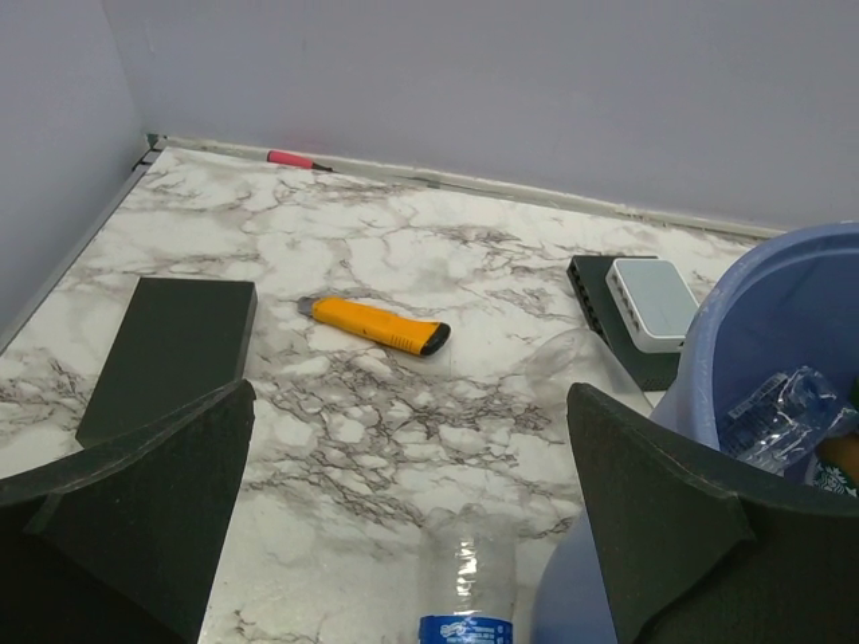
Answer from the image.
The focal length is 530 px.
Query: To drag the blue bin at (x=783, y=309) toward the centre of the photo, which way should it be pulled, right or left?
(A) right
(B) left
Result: (B) left
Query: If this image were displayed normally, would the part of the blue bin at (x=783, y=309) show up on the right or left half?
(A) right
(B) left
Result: (A) right
